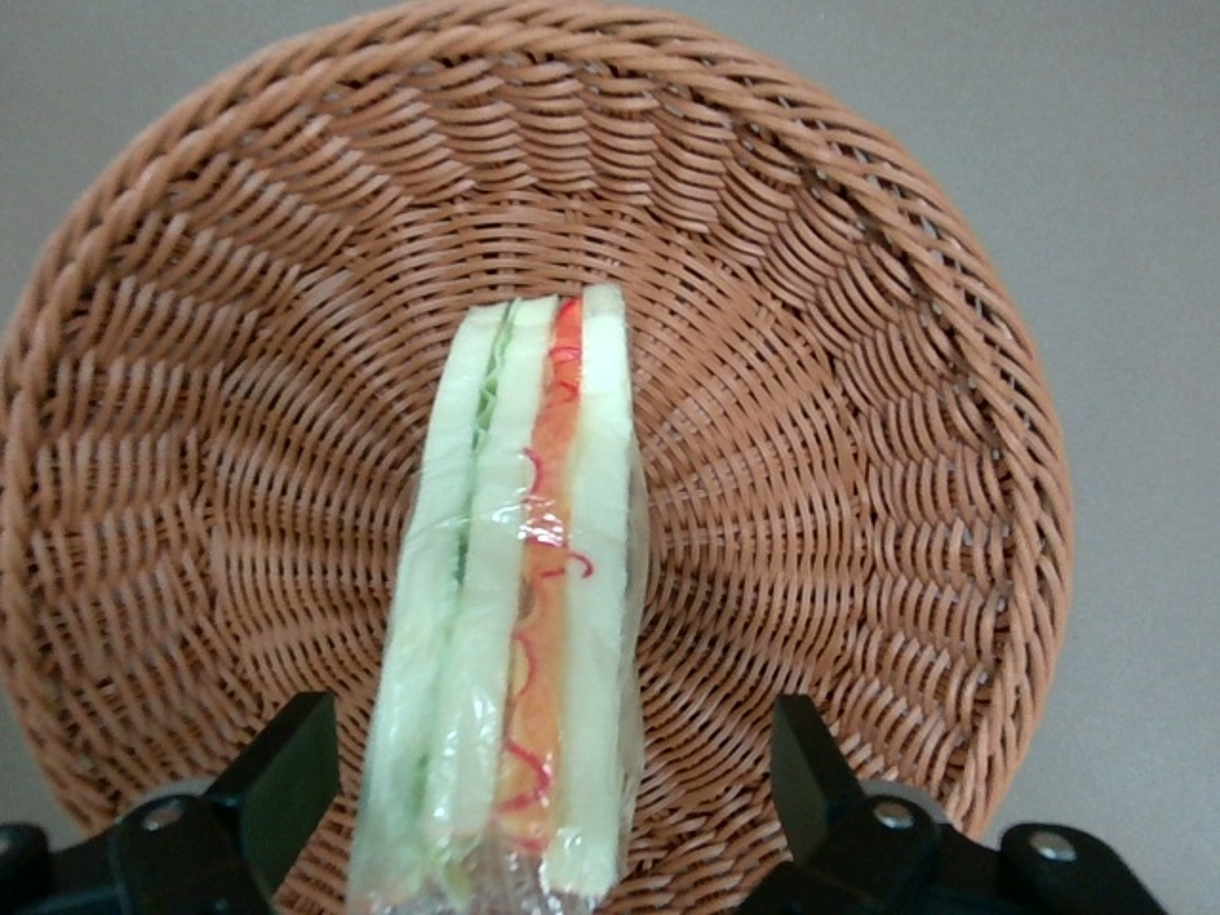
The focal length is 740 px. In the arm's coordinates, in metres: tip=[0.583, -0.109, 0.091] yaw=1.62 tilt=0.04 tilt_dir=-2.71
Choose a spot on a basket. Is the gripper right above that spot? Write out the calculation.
Basket: pixel (243, 305)
Where the gripper would land: (560, 704)
Gap right in the picture ≈ -0.100 m
Gap up in the picture ≈ 0.094 m
Picture right, in the arm's axes = (cos(yaw), sin(yaw)) = (cos(1.62), sin(1.62)) = (-0.049, 0.999)
Picture up, in the arm's axes = (-sin(yaw), cos(yaw)) = (-0.999, -0.049)
Move = gap right × picture right + gap up × picture up = -0.100 × (-0.049, 0.999) + 0.094 × (-0.999, -0.049) = (-0.089, -0.105) m
Goal = tip + move = (0.583, -0.109) + (-0.089, -0.105) = (0.494, -0.214) m
Length of the move = √((-0.089)² + (-0.105)²) = 0.138 m
Lined up (within 0.02 m)? 0.138 ≥ 0.02, so no
